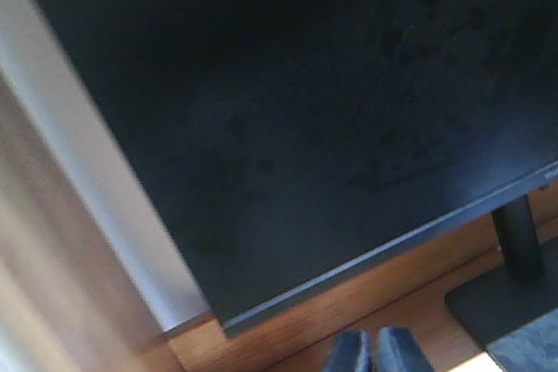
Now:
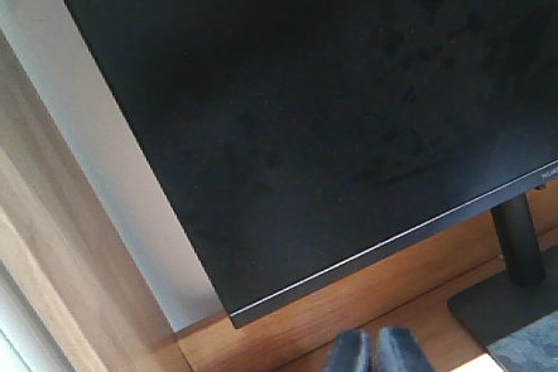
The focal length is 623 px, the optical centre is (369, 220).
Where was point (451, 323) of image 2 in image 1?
[448, 319]
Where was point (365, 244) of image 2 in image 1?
[362, 249]
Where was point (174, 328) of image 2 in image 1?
[164, 327]
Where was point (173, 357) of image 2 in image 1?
[163, 358]
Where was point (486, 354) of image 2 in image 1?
[485, 354]
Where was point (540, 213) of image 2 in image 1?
[540, 207]
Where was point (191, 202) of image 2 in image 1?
[179, 211]
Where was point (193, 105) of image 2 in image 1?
[179, 109]
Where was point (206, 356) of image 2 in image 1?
[198, 354]
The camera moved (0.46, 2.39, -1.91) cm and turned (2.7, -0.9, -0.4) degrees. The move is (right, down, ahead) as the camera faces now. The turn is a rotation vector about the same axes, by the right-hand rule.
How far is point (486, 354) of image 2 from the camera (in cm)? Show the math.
Match in image 1: (485, 354)
Lens distortion: small
With the camera's turn undone = (485, 354) rotated by (-2.7, 0.9, 0.4) degrees = (495, 386)
Parallax in y = 386 - 354 = 32 px
Pixels from centre = 386 - 220 = 166 px
Depth = (focal length × move down - pixels from centre × move ahead) / parallax = (623 × 2.39 - 166 × (-1.91)) / 32 = (1488.97 - (-317.06)) / 32 = 1806.03 / 32 = 56.4 cm
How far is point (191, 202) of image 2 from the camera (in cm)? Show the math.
Match in image 1: (179, 211)
Lens distortion: small
With the camera's turn undone = (179, 211) rotated by (-2.7, 0.9, 0.4) degrees = (190, 239)
Parallax in y = 239 - 202 = 37 px
Pixels from centre = 239 - 220 = 19 px
Depth = (focal length × move down - pixels from centre × move ahead) / parallax = (623 × 2.39 - 19 × (-1.91)) / 37 = (1488.97 - (-36.29)) / 37 = 1525.26 / 37 = 41.2 cm
